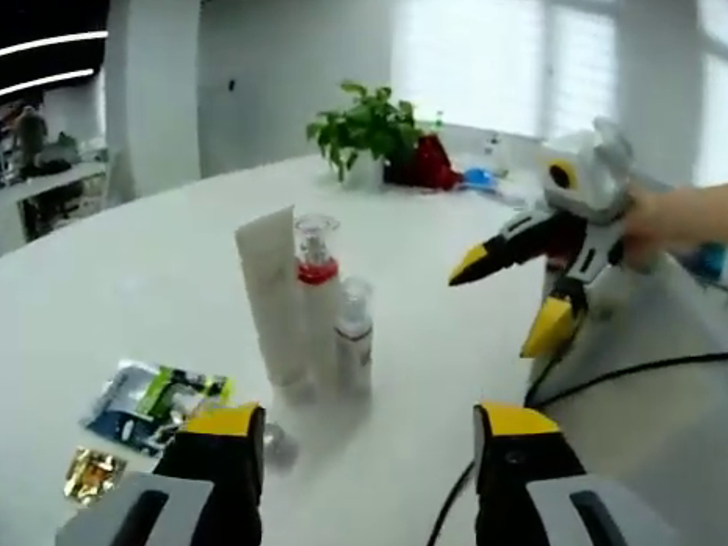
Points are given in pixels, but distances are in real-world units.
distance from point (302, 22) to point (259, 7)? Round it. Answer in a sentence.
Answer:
Point (302, 22) and point (259, 7) sit about 0.7m from each other.
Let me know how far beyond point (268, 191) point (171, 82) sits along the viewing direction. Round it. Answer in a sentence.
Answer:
The depth of point (171, 82) exceeds that of point (268, 191) by 1.2m.
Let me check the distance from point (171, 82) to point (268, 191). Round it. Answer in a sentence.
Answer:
A straight line from point (171, 82) to point (268, 191) would be 2.3m long.
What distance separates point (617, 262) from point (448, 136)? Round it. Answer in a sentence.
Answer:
The direct distance between point (617, 262) and point (448, 136) works out to 2.3m.
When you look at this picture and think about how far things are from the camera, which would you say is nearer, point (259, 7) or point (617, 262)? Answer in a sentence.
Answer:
Of point (259, 7) and point (617, 262), the one in front from the camera's view is point (617, 262).
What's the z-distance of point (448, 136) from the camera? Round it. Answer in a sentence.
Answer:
Point (448, 136) appears at a camera distance of 2.3m.
